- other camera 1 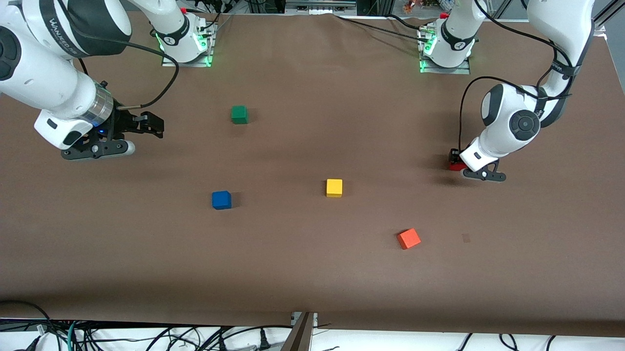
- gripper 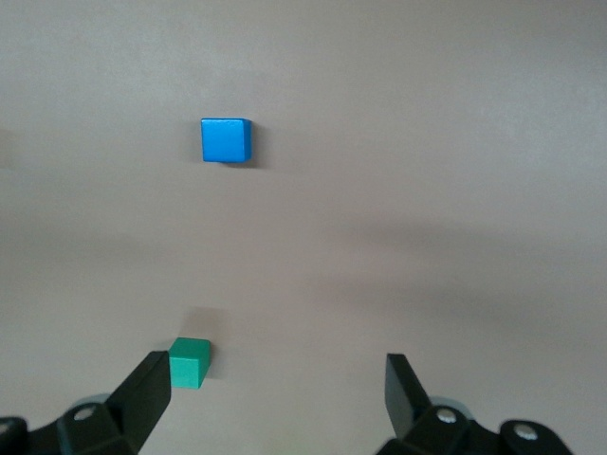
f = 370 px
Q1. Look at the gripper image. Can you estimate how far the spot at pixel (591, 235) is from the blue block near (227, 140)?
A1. 49.4 cm

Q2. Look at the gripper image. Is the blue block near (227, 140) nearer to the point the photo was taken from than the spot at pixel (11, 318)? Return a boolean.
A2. True

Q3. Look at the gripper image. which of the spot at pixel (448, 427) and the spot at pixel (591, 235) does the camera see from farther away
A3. The spot at pixel (591, 235)

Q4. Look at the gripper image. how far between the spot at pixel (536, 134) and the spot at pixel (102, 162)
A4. 56.0 cm

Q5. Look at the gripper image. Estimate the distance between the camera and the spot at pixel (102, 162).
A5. 48.1 cm

